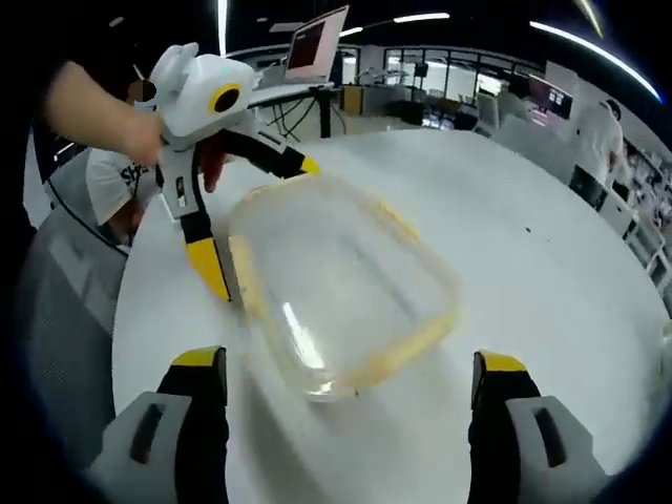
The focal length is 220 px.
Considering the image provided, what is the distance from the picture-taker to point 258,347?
0.161 meters

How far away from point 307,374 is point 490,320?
17.1 cm

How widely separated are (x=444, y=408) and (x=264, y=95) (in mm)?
651

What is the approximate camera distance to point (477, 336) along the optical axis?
0.163 metres

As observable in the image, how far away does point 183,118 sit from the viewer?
9.7 cm

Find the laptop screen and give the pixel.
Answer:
[318,42]

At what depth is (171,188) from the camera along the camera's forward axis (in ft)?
0.412

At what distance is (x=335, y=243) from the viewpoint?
0.246 meters

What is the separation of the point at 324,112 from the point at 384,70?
4728 millimetres

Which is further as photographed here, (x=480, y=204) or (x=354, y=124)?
(x=354, y=124)

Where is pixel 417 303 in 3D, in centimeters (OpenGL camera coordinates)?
(6.6, -4.4, -19.1)

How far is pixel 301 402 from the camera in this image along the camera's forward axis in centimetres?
13.1

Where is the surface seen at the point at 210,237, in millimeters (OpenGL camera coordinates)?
(-97, 13, -140)

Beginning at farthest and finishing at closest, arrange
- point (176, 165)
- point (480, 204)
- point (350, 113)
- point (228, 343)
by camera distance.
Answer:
1. point (350, 113)
2. point (480, 204)
3. point (228, 343)
4. point (176, 165)

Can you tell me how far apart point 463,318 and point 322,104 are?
74.1 centimetres

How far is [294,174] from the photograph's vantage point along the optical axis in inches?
8.18

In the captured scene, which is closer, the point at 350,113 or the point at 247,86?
the point at 247,86

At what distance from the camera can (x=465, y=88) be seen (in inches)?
137.63
